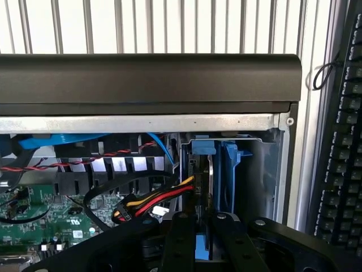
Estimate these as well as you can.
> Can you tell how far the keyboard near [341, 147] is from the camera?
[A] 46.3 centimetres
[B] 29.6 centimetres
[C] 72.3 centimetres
B
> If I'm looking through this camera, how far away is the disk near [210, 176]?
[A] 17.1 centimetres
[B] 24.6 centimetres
A
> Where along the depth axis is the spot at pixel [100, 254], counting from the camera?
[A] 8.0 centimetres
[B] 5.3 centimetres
A
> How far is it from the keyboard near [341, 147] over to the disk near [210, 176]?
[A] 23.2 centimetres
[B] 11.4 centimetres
A
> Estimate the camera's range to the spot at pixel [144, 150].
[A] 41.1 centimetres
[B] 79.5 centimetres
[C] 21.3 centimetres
C
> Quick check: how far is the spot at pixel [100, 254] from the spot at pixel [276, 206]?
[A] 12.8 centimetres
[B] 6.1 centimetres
A
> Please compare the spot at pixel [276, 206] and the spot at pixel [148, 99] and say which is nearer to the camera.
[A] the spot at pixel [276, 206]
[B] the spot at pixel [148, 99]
B
